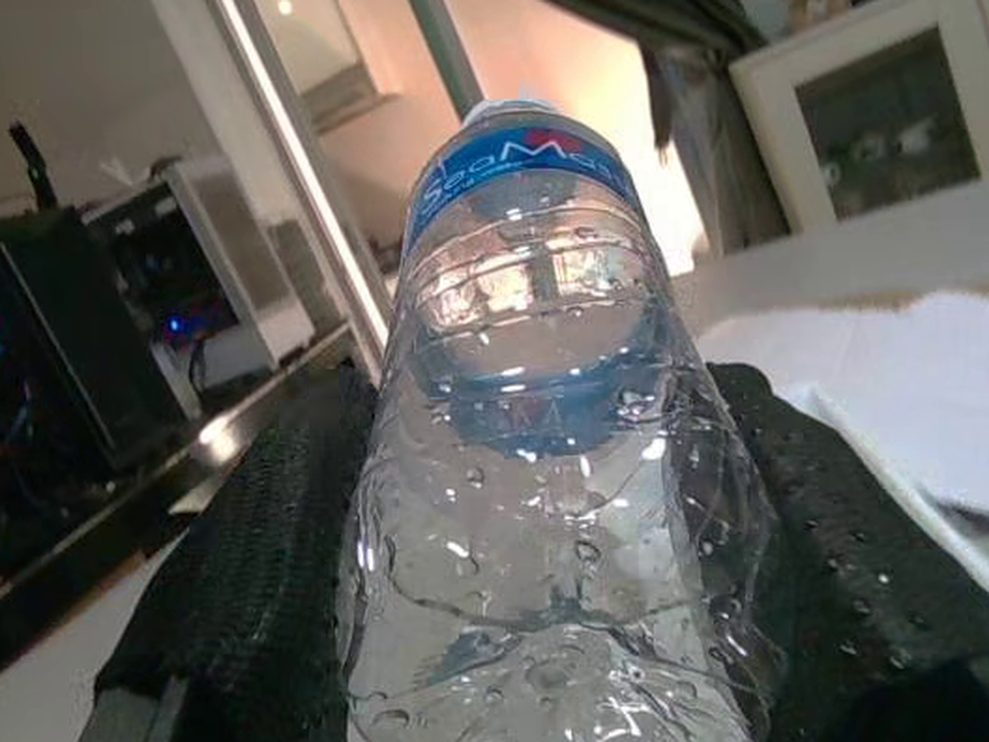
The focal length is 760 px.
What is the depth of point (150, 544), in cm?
97.6
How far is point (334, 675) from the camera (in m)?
0.070
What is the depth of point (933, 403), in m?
0.299
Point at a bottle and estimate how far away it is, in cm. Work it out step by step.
Pixel: (482, 671)
Edges: (371, 445), (742, 445)
Size in the image = 742 - 371 = 371 px
True size ~ 3.8 cm
Distance from the camera = focal length * true size / size in the image = 760 * 3.8 / 371 = 7.8 cm
